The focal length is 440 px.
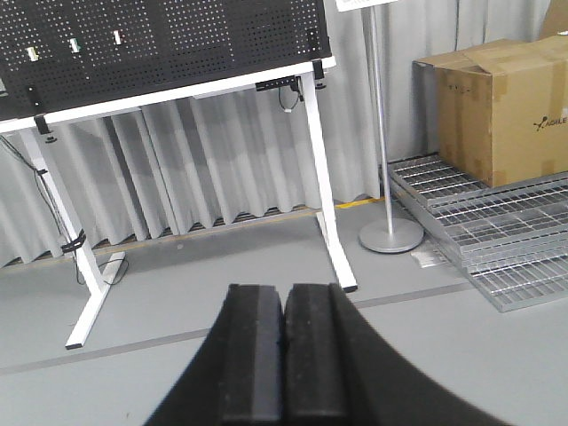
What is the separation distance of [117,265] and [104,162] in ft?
1.672

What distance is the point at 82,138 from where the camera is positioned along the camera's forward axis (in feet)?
6.909

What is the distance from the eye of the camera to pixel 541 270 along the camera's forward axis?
1.535 metres

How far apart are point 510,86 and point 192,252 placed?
1.534m

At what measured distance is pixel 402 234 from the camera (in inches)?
74.75

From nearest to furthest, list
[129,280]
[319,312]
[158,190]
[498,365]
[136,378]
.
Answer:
[319,312], [498,365], [136,378], [129,280], [158,190]

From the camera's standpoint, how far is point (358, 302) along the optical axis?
1.566 meters

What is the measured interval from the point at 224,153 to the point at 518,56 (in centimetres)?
133.0

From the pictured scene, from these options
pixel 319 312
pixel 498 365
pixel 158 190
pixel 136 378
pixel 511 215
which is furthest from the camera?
pixel 158 190

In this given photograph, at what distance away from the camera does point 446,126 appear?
1.990 m

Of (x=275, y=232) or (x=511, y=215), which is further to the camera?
(x=275, y=232)

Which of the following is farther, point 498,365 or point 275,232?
point 275,232

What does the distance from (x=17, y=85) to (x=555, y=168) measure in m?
1.951

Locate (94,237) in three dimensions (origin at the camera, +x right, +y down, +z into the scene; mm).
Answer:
(-992, 200, 2330)

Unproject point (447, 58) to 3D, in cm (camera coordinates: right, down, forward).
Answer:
(76.5, -65.8, 205.6)

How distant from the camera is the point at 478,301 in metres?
1.464

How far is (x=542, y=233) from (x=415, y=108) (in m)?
0.982

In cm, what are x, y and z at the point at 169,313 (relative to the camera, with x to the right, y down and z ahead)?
(-44.3, 44.5, 171.8)

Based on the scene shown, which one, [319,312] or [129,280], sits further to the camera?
[129,280]

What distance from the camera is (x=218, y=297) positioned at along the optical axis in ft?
5.699

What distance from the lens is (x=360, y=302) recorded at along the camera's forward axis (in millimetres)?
1564

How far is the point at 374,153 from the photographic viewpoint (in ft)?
7.190

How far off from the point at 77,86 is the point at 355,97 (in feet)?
4.072
